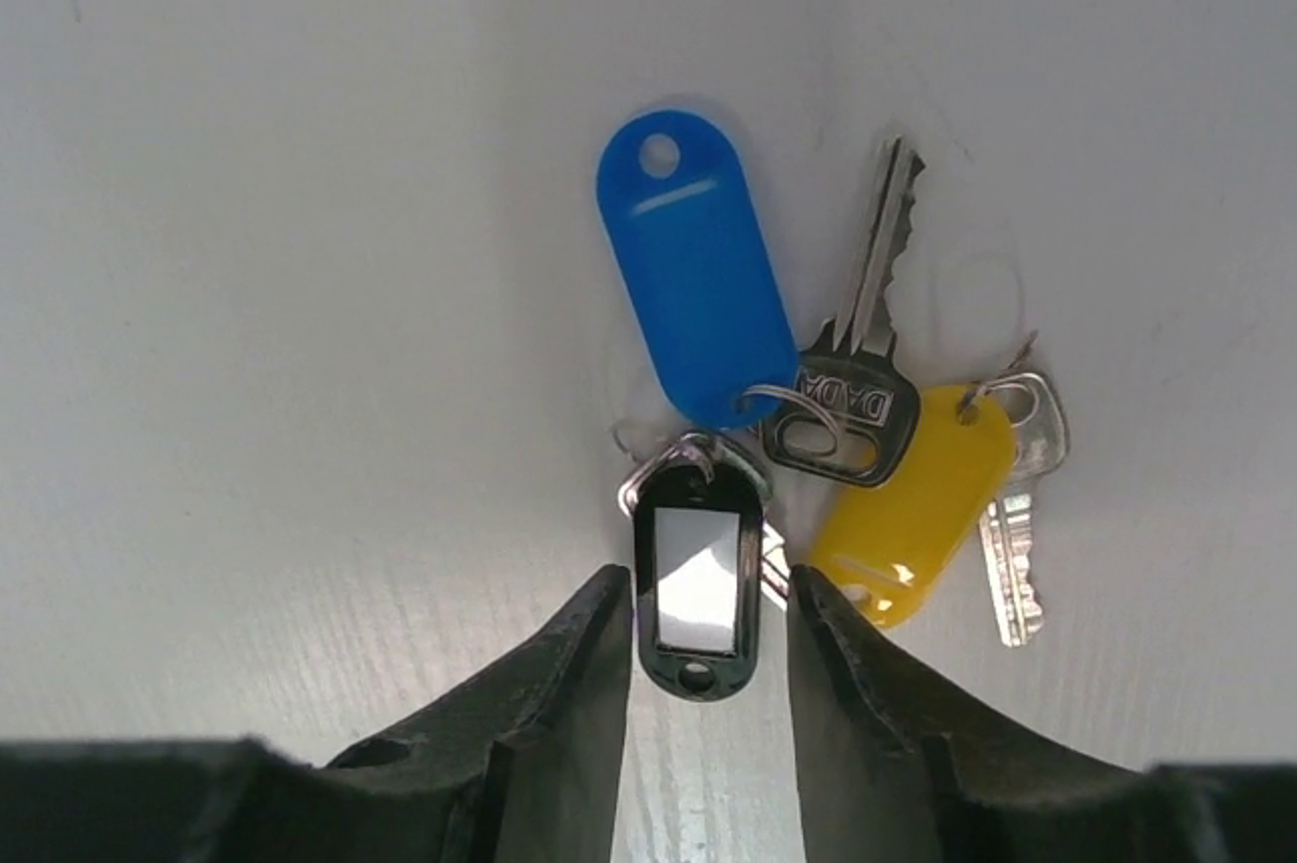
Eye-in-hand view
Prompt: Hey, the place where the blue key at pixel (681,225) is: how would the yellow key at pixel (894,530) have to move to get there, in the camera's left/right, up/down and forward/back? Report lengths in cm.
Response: left: 3.5 cm, then up: 4.7 cm, then back: 1.6 cm

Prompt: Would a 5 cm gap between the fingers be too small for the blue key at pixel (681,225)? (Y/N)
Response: N

